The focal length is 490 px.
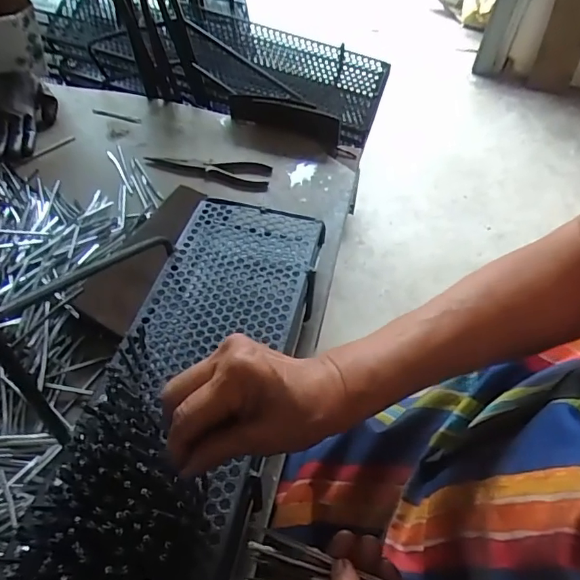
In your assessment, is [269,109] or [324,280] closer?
[324,280]

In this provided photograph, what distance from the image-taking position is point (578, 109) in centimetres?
197.1

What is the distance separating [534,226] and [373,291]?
1.930 feet

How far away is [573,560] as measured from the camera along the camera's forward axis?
0.228 meters

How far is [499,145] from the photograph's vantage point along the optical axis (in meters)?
1.830

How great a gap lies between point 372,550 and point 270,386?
127 mm

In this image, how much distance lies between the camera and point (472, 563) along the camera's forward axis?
289 millimetres

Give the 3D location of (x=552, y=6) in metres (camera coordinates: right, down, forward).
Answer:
(1.088, -1.178, 2.051)

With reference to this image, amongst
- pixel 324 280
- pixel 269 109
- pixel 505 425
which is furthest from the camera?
pixel 269 109

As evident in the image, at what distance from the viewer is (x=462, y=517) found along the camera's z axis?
313 millimetres

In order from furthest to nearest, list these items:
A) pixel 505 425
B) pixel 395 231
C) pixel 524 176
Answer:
pixel 524 176 > pixel 395 231 > pixel 505 425

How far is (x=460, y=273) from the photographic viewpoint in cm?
136.1

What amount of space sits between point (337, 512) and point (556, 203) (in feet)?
4.743

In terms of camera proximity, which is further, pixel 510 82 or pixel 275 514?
pixel 510 82

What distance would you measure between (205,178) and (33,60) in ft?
1.258

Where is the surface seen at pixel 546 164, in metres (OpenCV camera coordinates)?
(0.883, -0.433, 1.702)

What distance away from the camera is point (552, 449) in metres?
0.278

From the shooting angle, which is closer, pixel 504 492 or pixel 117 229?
pixel 504 492

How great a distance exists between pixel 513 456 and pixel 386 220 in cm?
122.9

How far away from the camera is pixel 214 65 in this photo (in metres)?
0.837

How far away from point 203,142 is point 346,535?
2.040 ft

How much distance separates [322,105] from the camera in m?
0.894

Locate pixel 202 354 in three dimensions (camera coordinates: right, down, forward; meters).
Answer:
(-0.080, 0.059, 0.449)
